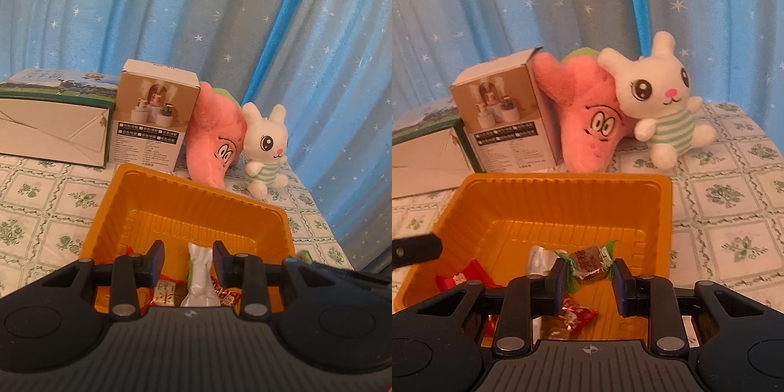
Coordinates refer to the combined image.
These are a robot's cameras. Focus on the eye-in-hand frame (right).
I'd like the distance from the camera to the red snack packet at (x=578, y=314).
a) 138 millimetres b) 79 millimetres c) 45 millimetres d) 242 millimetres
d) 242 millimetres
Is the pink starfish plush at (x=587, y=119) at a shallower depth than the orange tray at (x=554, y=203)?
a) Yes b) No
b) No
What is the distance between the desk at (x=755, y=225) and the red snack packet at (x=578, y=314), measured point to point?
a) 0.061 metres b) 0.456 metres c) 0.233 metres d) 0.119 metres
c) 0.233 metres
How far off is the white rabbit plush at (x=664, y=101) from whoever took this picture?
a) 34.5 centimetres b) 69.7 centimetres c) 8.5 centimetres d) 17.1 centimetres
a) 34.5 centimetres
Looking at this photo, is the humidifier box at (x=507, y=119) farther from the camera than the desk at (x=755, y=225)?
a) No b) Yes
b) Yes
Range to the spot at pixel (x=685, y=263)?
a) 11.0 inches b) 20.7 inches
a) 11.0 inches
